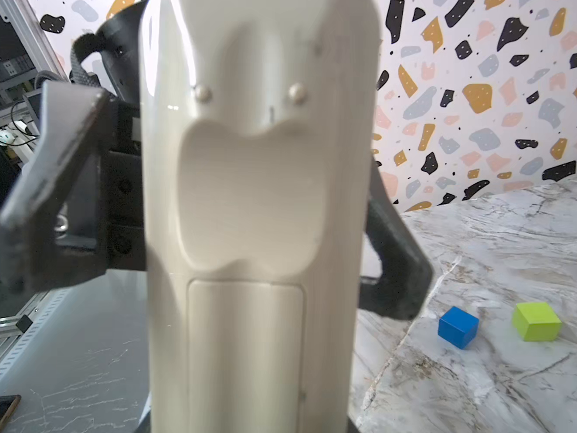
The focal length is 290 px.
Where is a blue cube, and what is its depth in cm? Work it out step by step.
Pixel: (456, 325)
Edge pixels: (449, 342), (465, 312)
Size in pixels = √((465 - 449)² + (342 - 312)²) = 34 px
Real size ≈ 4.0 cm
Distance = focal length · real size / size in pixels = 290 · 4.0 / 34 = 34.1 cm
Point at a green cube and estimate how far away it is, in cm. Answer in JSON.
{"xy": [537, 325], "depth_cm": 33.1}
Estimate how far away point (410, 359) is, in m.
0.37
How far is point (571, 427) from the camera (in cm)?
27.7
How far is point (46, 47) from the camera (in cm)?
57.6
